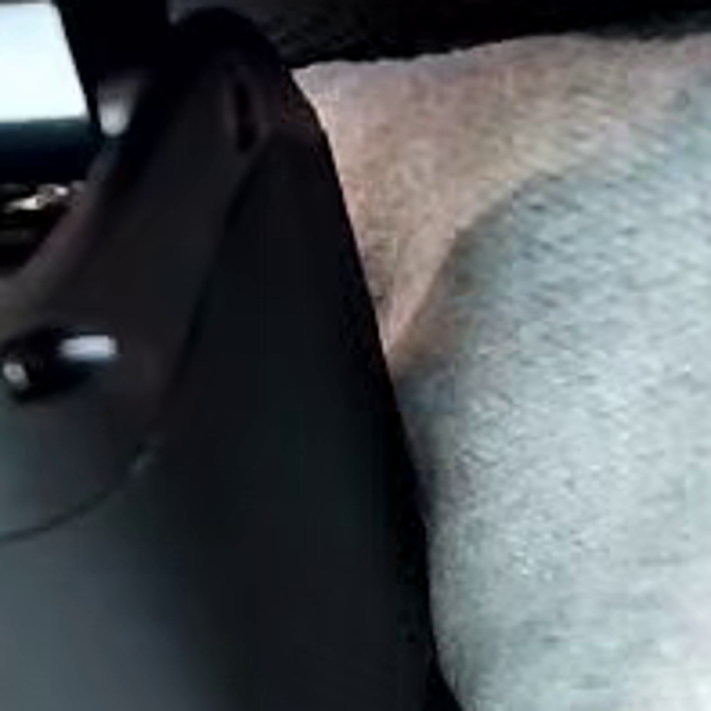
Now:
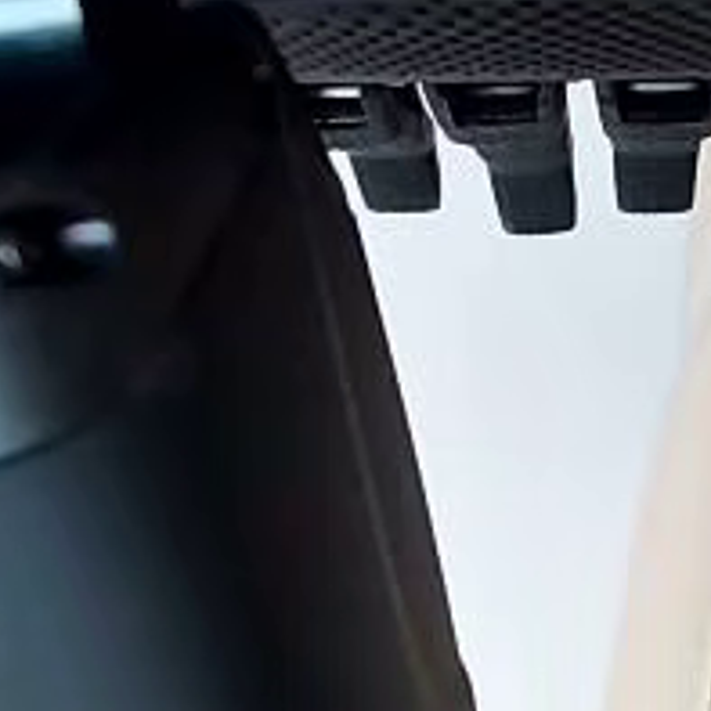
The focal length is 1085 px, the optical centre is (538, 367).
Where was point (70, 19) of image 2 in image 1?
moved
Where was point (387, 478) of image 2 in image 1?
on the gripper
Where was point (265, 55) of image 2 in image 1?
on the gripper
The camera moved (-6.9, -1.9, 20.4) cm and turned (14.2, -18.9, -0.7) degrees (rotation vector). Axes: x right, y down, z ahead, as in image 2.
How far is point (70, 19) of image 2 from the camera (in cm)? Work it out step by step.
Same point in image 1: it moved, so can't triangulate
Estimated depth ≈ 4.9 cm
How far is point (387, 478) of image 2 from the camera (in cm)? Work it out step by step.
Same point in image 1: it moves with the camera, so can't triangulate
Estimated depth ≈ 7.4 cm
